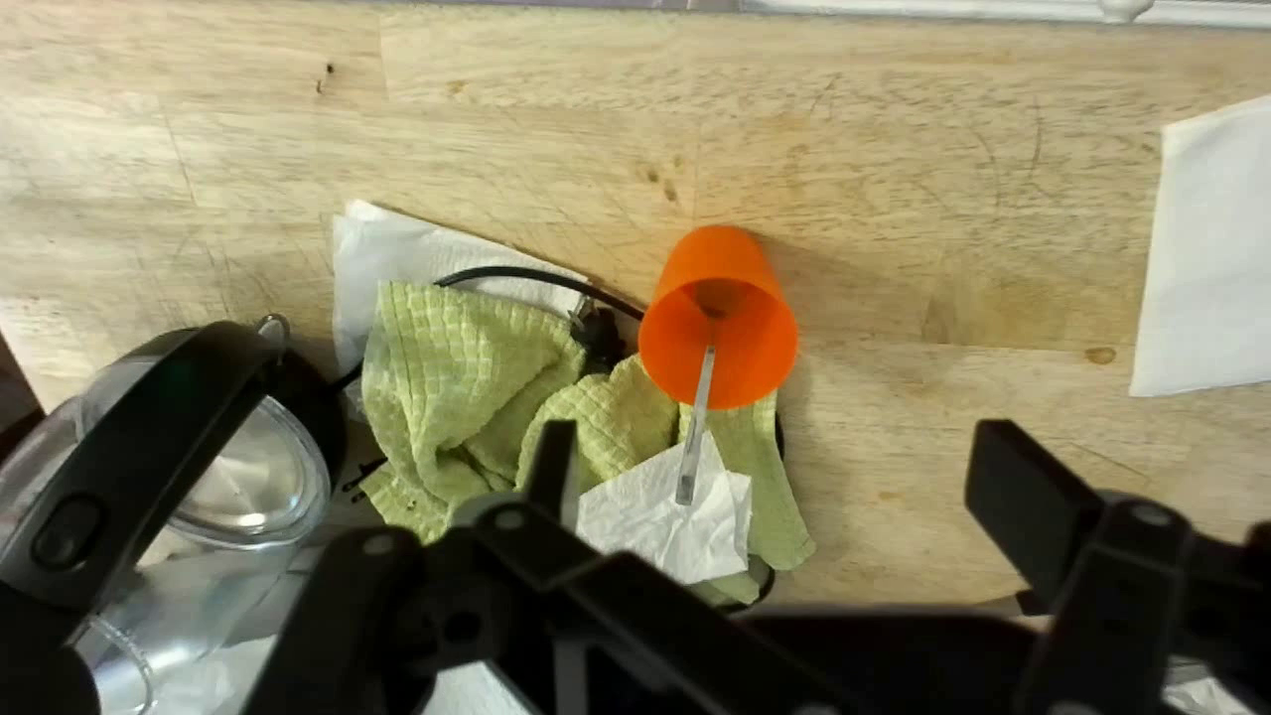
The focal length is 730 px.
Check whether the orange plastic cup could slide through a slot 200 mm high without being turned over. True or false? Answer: True.
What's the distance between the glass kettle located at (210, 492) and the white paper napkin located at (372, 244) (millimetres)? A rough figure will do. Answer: I get 205 mm.
